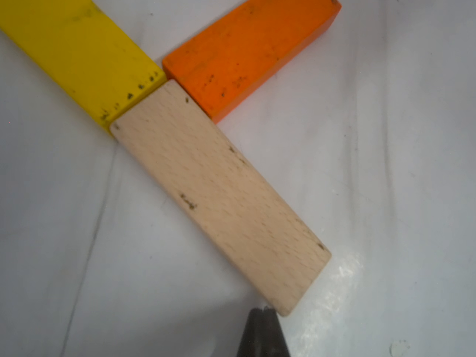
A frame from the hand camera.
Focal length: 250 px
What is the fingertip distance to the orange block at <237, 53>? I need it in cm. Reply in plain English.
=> Measured from the fingertips, the orange block at <237, 53> is 10.2 centimetres away.
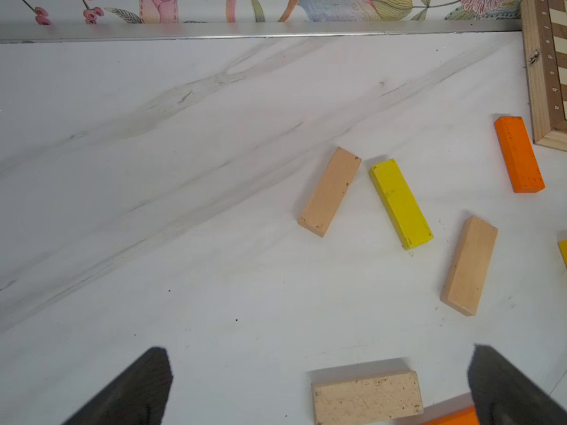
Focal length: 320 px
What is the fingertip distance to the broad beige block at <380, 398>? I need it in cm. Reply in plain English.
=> Measured from the fingertips, the broad beige block at <380, 398> is 19.9 centimetres away.
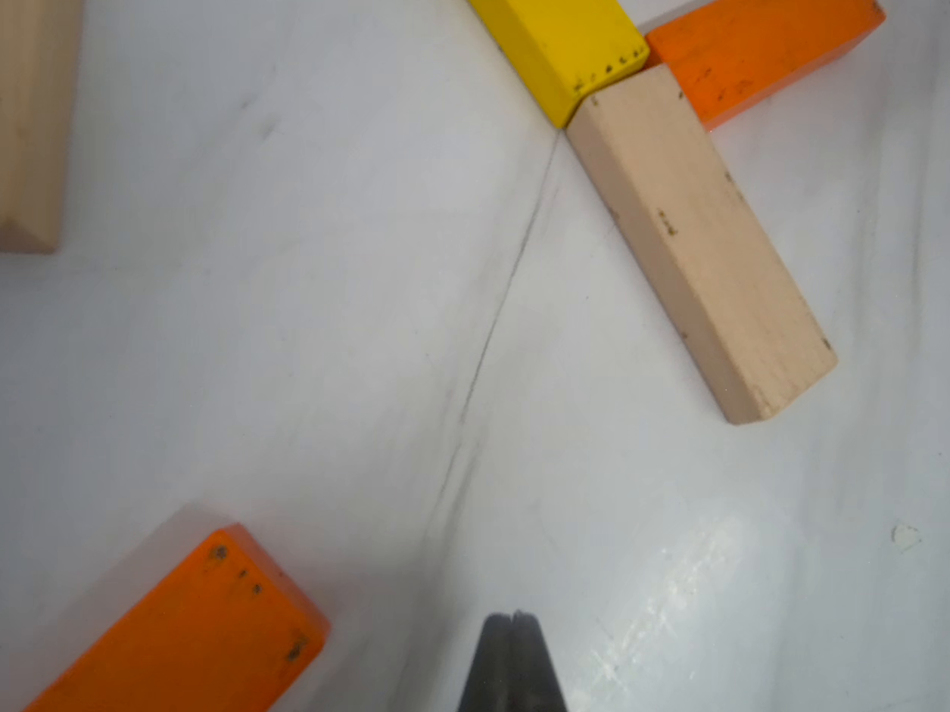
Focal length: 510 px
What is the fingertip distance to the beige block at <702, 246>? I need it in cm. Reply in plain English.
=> Measured from the fingertips, the beige block at <702, 246> is 9.7 centimetres away.
